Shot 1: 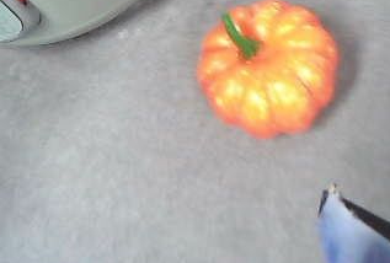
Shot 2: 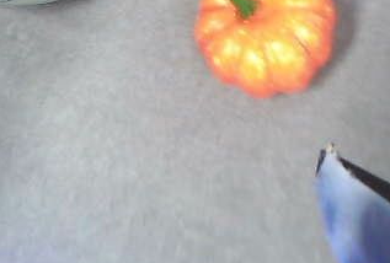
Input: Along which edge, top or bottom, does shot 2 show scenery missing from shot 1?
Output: bottom
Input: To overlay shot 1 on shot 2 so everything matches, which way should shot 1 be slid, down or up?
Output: up
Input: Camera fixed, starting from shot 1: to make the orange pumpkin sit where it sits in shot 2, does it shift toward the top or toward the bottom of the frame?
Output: toward the top
